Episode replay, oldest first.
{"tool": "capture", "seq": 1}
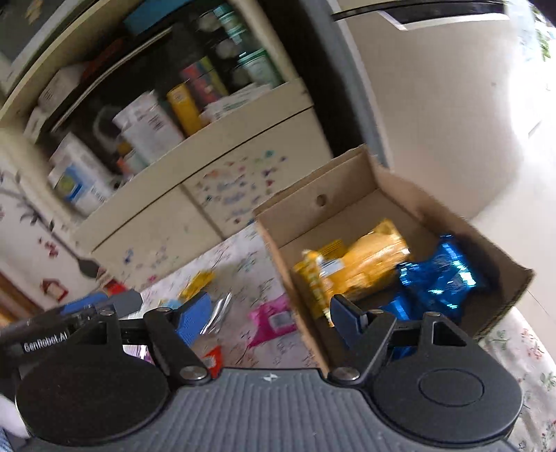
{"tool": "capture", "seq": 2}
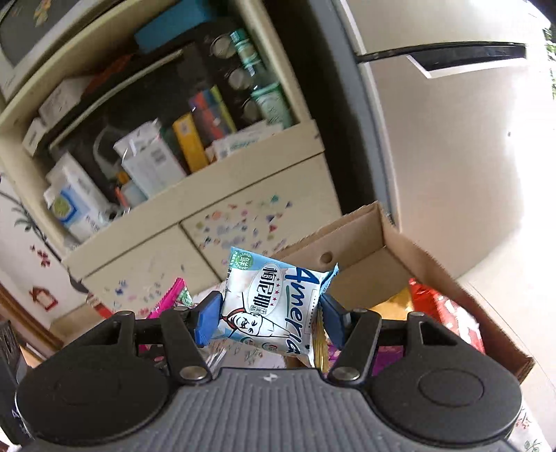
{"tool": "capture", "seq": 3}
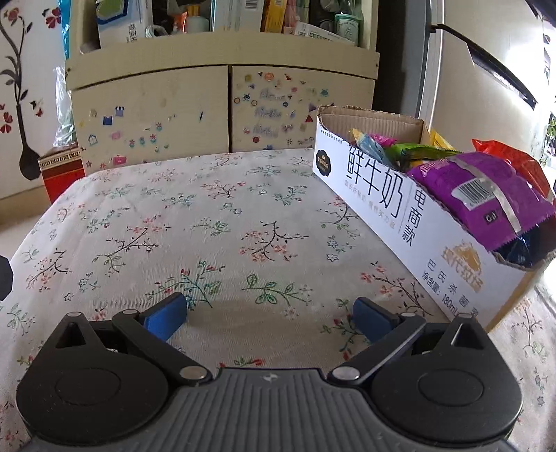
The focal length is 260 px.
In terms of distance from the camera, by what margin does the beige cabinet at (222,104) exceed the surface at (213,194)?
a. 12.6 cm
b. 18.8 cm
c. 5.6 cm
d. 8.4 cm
d.
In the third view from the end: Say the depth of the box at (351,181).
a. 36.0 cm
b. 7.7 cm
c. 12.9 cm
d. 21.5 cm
a.
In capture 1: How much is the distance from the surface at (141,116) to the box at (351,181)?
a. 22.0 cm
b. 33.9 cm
b.
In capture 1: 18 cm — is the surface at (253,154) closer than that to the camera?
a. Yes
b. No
b.
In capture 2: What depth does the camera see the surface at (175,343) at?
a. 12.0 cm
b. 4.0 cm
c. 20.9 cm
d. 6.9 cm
d.
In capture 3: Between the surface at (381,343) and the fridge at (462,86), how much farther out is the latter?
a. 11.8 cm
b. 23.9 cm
b.
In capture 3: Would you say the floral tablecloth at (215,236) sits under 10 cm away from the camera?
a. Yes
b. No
b.
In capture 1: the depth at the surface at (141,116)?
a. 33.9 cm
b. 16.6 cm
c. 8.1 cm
a.
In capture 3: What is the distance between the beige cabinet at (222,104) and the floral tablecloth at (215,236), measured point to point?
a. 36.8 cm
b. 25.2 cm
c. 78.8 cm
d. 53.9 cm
b.
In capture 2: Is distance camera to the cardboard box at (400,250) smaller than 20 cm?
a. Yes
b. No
b.
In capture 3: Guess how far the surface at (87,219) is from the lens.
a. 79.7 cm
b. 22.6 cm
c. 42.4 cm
b.
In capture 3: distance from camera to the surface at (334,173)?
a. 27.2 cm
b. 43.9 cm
a.
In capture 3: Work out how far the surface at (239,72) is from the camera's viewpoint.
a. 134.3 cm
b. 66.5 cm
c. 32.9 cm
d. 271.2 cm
c.
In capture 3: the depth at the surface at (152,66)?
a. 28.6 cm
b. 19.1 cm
a.
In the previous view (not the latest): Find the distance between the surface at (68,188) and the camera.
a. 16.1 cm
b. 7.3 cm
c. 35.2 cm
c.
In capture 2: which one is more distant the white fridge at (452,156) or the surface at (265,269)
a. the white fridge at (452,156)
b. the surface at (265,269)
a.
